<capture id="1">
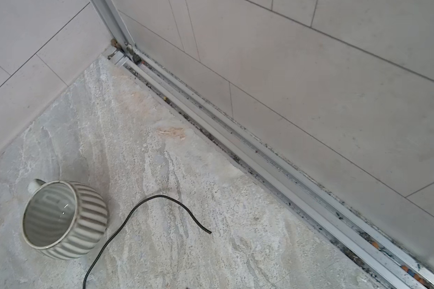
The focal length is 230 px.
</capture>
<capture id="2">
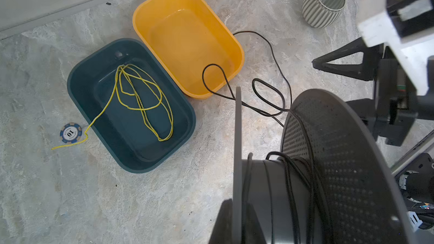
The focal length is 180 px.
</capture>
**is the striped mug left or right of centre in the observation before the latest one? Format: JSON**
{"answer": "left"}

